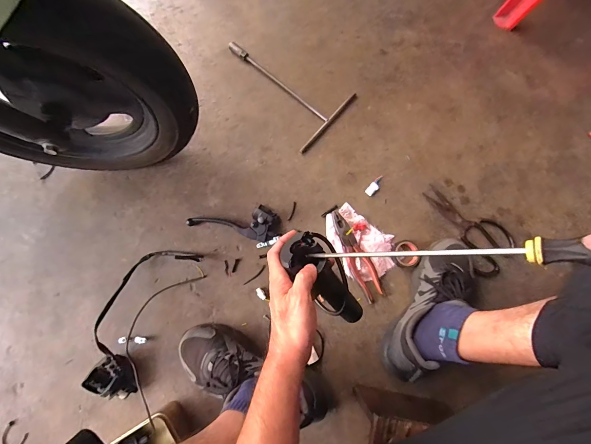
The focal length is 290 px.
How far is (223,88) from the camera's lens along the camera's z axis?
0.68m

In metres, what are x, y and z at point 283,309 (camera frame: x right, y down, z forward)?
(-0.013, 0.095, 0.318)

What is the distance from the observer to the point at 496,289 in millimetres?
613

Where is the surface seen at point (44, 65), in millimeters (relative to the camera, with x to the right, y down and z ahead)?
(-334, -207, 384)

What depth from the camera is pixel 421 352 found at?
1.592 ft

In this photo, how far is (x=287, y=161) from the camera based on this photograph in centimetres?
65.0

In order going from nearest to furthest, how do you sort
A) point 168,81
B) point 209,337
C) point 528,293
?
point 168,81 → point 209,337 → point 528,293

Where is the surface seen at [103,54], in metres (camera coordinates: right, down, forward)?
(-0.244, -0.213, 0.368)

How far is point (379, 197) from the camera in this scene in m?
0.64

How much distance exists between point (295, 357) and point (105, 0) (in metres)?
0.45

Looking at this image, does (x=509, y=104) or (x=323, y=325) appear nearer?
(x=323, y=325)

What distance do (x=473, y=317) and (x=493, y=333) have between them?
0.171 ft

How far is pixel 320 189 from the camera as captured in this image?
637 mm

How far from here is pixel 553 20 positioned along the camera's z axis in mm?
728

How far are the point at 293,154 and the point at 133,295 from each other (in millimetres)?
450

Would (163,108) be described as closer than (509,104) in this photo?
Yes

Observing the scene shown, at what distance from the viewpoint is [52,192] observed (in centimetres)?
62.7

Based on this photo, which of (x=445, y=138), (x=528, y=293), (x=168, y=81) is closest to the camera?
(x=168, y=81)

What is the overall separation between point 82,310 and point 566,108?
3.982ft

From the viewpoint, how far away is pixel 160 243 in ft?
1.97

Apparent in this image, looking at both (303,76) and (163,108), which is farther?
(303,76)

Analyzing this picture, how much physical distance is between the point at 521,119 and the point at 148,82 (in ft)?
2.74

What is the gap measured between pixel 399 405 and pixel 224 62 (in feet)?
2.67
